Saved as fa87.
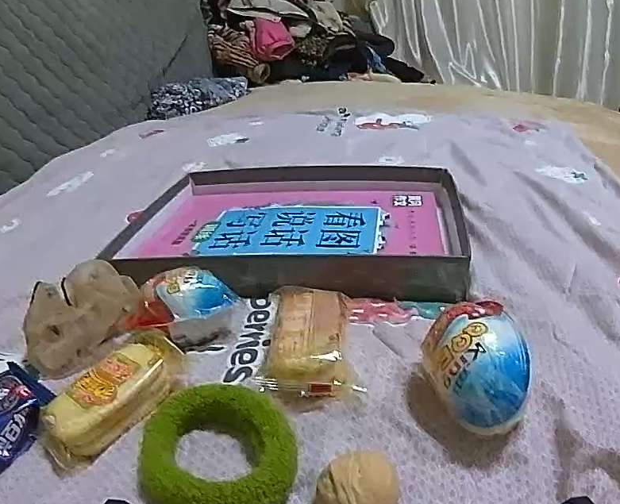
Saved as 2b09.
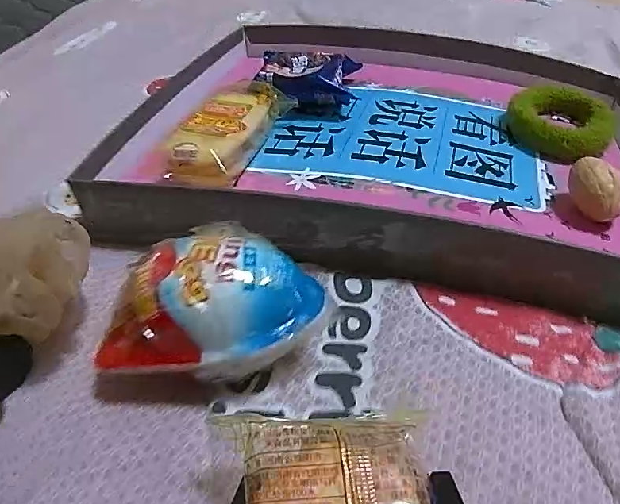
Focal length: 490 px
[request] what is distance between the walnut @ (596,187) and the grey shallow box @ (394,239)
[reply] Best guess: 4.2 inches.
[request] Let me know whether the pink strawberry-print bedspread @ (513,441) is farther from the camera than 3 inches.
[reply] yes
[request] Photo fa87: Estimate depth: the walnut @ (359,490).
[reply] 6.4 inches from the camera.
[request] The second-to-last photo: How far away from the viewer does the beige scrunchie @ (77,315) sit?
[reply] Maybe 11.8 inches.
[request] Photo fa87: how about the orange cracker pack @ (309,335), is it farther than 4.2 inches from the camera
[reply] yes
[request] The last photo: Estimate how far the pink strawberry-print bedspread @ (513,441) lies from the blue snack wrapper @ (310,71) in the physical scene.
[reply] Roughly 9.7 inches.
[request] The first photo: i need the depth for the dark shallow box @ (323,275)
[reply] About 14.1 inches from the camera.
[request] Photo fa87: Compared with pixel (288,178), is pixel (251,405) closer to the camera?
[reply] yes
